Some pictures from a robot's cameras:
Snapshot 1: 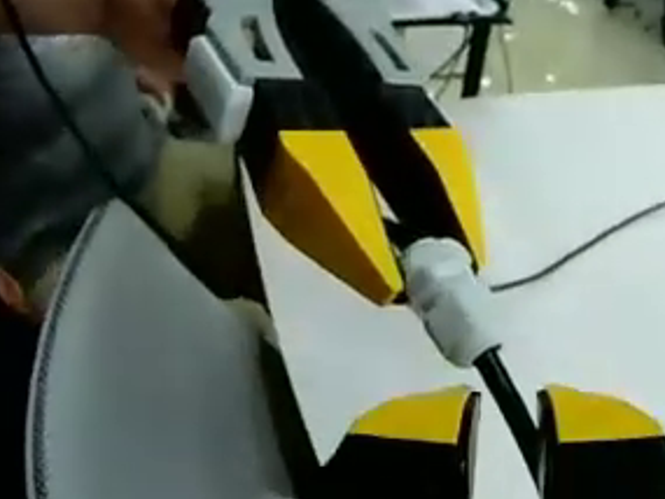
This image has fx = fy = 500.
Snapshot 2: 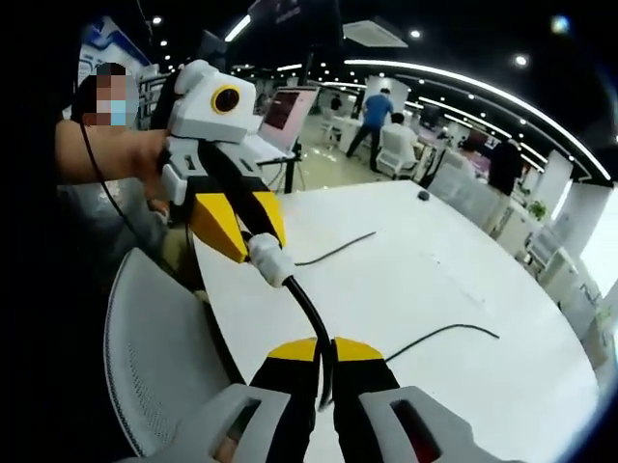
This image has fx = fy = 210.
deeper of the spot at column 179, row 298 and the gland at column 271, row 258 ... the spot at column 179, row 298
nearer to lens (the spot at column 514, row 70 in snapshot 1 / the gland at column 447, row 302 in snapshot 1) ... the gland at column 447, row 302 in snapshot 1
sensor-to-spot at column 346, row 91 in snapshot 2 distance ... 16ft
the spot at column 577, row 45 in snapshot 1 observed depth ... 9ft
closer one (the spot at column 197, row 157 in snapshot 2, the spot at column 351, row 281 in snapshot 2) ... the spot at column 197, row 157 in snapshot 2
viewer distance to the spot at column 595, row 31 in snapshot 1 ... 9ft
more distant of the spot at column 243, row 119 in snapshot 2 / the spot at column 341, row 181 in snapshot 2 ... the spot at column 341, row 181 in snapshot 2
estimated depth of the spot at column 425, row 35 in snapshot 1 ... 7ft
